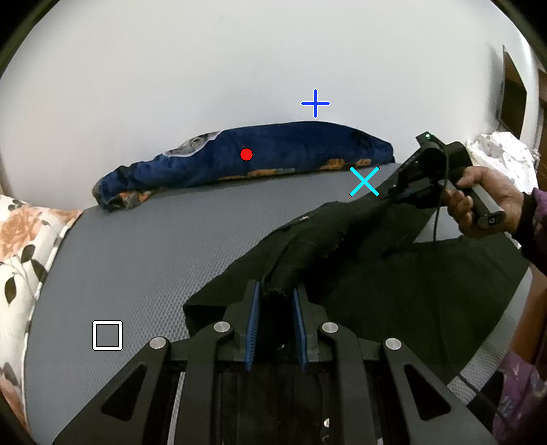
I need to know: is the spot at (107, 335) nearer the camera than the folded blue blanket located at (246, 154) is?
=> yes
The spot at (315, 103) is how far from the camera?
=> approx. 45.2 centimetres
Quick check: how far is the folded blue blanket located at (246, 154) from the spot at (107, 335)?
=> approx. 41.1 centimetres
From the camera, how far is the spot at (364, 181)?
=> approx. 48.0 centimetres
